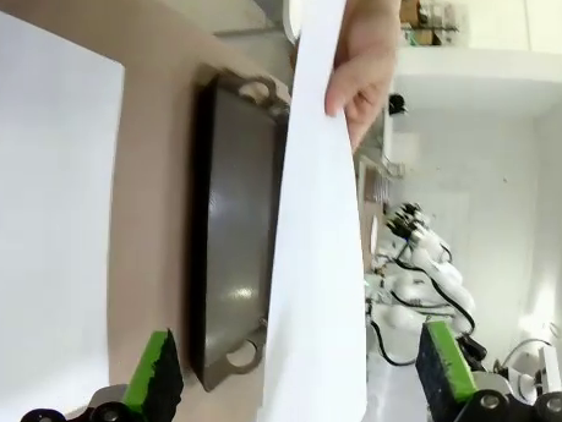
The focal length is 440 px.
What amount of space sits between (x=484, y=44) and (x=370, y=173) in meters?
3.067

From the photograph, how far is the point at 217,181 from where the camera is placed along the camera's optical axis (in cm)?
52.8

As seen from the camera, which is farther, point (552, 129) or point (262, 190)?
point (552, 129)

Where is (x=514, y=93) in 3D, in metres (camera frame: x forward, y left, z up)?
(3.588, -2.157, 1.083)

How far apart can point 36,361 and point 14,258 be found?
7.9 centimetres

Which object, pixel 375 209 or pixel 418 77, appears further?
pixel 418 77

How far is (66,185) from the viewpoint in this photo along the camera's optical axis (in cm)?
30.5

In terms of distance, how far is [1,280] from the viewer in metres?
0.248

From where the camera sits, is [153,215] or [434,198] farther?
[434,198]

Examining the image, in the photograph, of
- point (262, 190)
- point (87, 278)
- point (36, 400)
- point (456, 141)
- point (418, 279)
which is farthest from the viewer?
point (456, 141)

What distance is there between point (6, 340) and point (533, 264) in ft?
16.890

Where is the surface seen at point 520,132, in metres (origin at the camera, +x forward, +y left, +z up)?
(4.487, -2.741, 0.893)

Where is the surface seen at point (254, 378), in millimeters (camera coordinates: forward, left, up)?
(719, 46, -287)

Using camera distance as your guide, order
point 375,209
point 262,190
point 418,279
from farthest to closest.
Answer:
point 418,279 > point 375,209 > point 262,190

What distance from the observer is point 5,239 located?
251 millimetres

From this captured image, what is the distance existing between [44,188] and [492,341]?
17.406ft

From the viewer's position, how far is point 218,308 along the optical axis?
1.821ft

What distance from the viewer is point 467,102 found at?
163.80 inches

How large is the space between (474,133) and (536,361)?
15.414ft

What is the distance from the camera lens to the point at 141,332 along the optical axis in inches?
16.00

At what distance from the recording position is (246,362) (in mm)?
614

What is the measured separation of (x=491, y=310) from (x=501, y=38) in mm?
3034

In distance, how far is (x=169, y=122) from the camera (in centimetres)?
43.7
